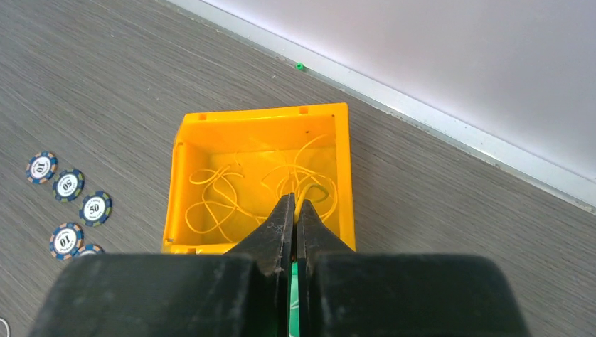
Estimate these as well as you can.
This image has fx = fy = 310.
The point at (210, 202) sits 0.311 m from the camera.
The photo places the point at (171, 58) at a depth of 0.388 m.
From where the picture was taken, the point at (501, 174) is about 0.286 m away.
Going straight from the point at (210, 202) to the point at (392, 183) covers 0.183 m.
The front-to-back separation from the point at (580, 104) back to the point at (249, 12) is 0.155 m.
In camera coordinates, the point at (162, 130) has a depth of 0.361 m.
